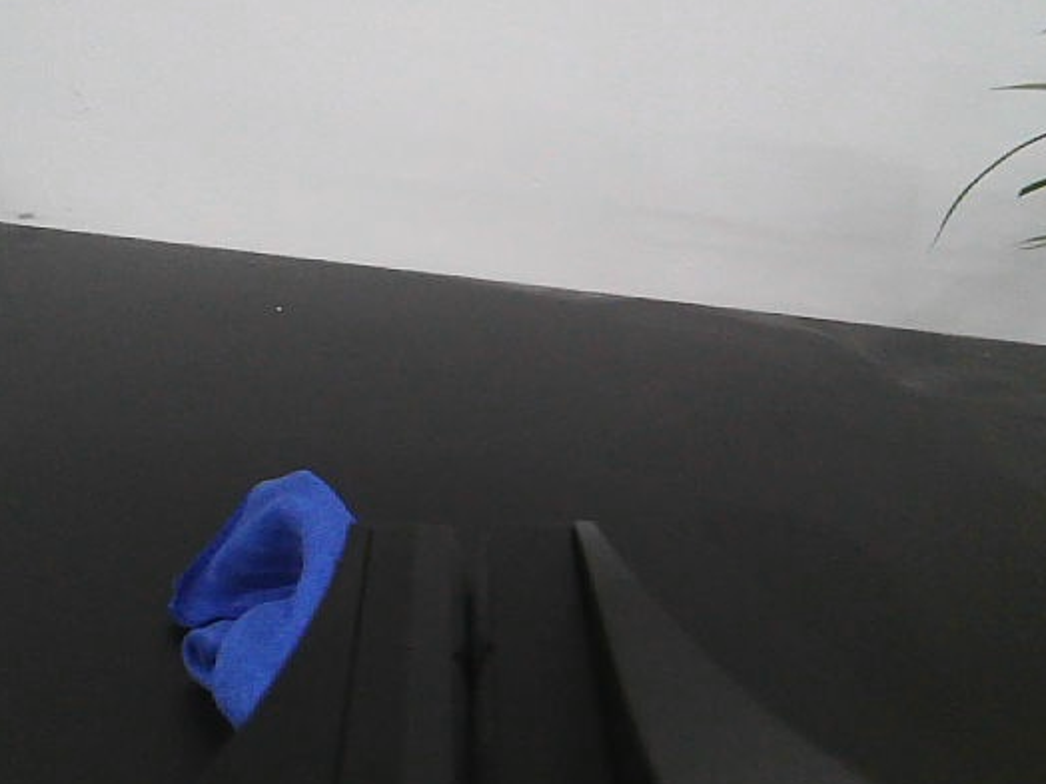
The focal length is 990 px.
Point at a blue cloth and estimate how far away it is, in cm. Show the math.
Location: (274, 543)
Edges: (192, 677), (327, 484)
Size in pixels = √((327 - 192)² + (677 - 484)²) = 236 px
Real size ≈ 8.2 cm
Depth = focal length × real size / size in pixels = 990 × 8.2 / 236 = 34.4 cm
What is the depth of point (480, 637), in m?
0.095
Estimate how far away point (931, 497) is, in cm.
58.8
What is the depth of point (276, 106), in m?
0.791
